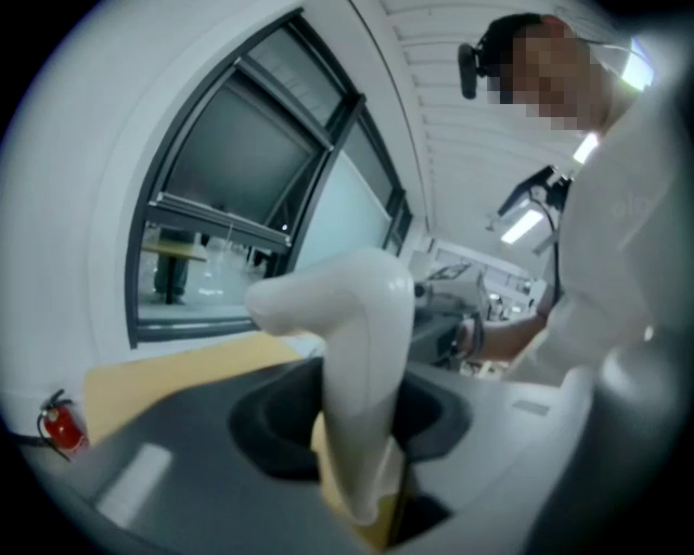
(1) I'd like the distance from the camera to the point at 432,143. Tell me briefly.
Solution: About 1.49 metres from the camera.
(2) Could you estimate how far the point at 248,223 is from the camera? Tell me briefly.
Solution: About 0.81 metres.
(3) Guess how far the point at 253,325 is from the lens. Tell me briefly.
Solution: About 1.16 metres from the camera.
